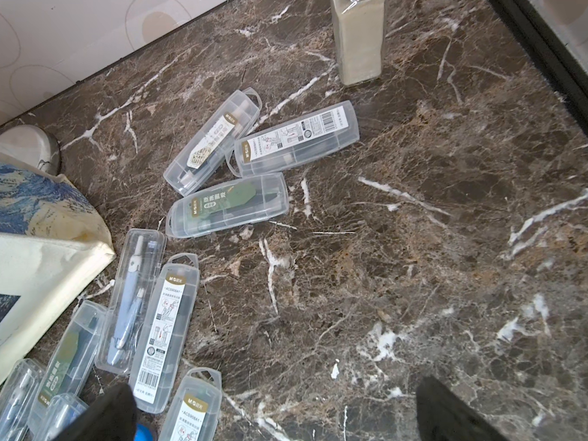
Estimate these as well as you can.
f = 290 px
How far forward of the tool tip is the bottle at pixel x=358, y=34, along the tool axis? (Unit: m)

0.236

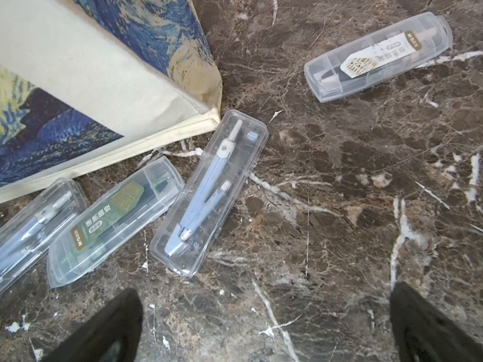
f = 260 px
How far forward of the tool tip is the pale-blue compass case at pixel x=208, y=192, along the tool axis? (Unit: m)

0.125

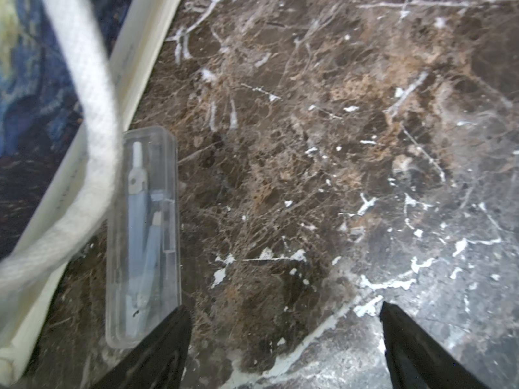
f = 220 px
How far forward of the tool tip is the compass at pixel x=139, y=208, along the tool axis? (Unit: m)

0.072

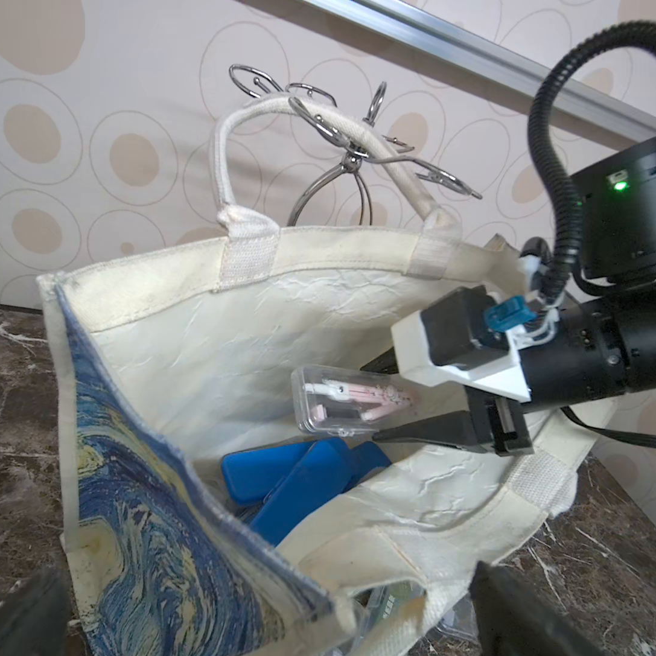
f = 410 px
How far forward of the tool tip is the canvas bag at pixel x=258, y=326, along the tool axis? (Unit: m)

0.200

